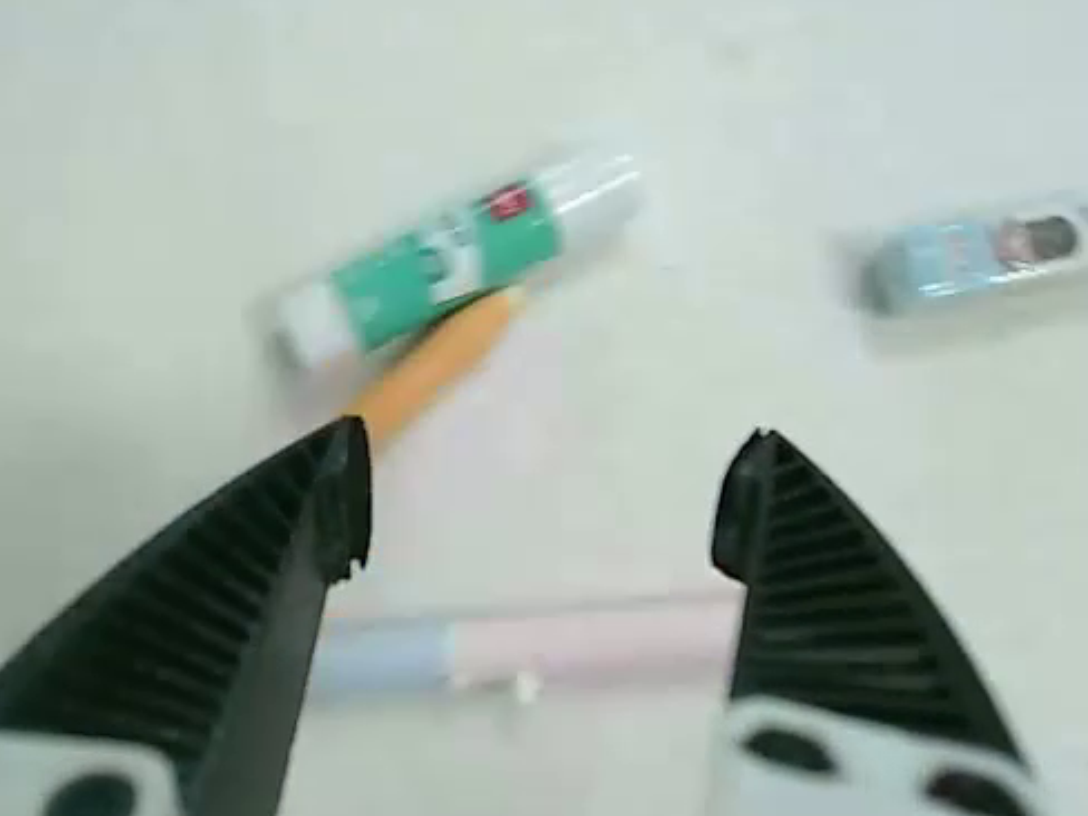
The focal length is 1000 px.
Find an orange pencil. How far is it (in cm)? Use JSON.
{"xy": [431, 366], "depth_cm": 22.9}
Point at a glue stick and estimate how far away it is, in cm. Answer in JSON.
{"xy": [453, 264], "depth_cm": 22.7}
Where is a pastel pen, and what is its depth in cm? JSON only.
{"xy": [531, 647], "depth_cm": 21.5}
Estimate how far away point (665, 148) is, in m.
0.25
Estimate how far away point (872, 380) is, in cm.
23.1
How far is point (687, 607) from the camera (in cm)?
21.6
